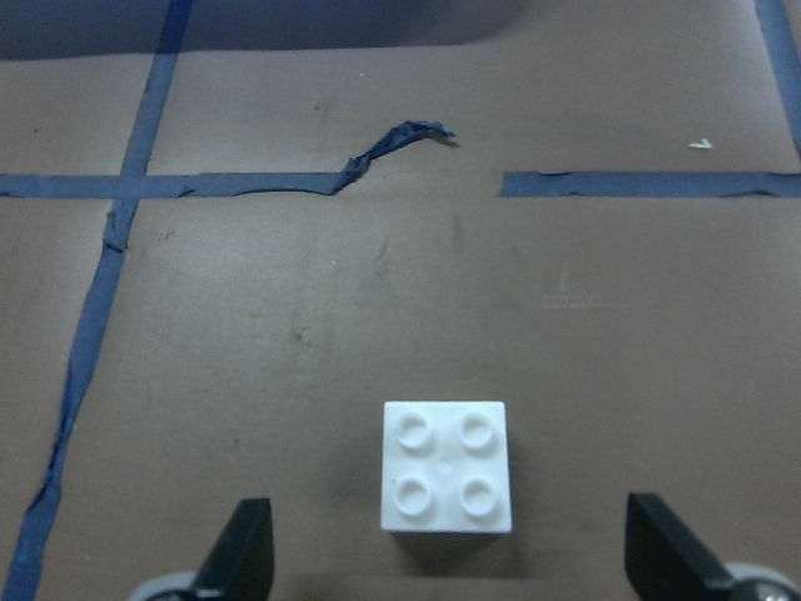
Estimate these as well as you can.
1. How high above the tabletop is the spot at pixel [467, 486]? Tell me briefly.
Relative to the tabletop, the height of the spot at pixel [467, 486] is 0.021 m.
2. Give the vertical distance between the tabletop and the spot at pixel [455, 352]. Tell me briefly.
Relative to the tabletop, the height of the spot at pixel [455, 352] is 0.000 m.
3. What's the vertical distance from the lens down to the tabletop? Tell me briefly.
The camera is 0.172 m above the tabletop.
